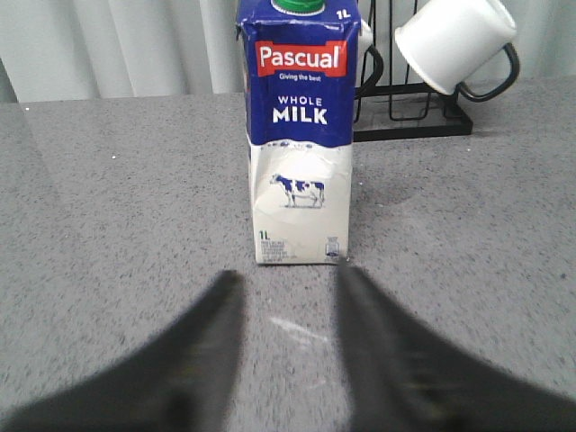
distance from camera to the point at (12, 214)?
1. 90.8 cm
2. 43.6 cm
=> 2. 43.6 cm
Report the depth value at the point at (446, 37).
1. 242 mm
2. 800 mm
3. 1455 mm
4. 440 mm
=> 4. 440 mm
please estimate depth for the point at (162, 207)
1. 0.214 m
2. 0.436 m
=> 2. 0.436 m
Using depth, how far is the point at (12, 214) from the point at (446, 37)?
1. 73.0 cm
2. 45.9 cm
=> 2. 45.9 cm
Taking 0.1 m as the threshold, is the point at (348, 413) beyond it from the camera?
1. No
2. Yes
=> 2. Yes
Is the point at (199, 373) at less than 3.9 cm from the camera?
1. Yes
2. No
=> 2. No
